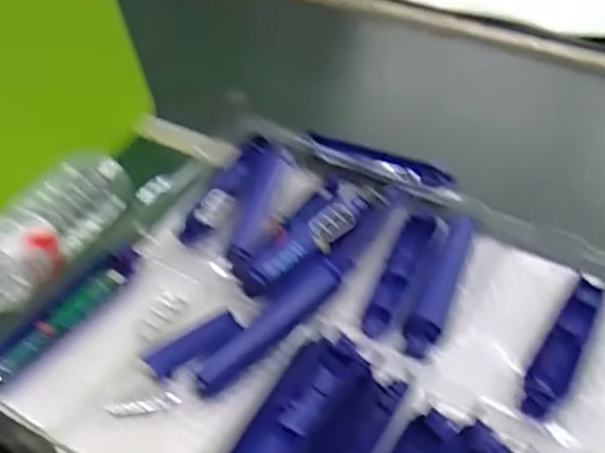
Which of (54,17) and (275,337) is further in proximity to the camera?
(54,17)

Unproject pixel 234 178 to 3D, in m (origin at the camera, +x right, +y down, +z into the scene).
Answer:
(-0.073, -0.052, 0.721)

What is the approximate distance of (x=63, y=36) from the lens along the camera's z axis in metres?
0.70

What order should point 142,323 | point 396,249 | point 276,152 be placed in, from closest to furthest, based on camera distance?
point 142,323
point 396,249
point 276,152

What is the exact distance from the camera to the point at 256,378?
538 millimetres

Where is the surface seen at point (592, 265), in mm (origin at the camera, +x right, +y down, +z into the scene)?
(276, 37, 638)

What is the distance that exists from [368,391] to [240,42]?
0.67 m

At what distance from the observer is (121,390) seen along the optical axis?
0.53 meters

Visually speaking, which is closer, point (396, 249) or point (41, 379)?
point (41, 379)

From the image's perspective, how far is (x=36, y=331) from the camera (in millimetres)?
565

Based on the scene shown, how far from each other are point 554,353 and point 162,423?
32.1cm

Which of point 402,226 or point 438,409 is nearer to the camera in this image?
point 438,409

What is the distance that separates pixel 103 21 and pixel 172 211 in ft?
0.78

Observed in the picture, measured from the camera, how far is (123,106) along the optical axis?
2.555ft

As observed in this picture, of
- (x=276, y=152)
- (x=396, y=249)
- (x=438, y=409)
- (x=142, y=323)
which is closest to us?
(x=438, y=409)

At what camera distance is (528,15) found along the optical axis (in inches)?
42.64

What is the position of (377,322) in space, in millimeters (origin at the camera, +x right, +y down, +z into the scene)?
(65, 83, 577)

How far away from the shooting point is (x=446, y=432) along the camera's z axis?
49.6 centimetres

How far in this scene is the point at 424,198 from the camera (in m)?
0.69

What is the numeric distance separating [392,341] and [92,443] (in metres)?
0.26

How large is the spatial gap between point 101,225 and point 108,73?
0.630ft

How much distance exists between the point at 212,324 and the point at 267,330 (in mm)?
49

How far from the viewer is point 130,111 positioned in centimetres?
78.7
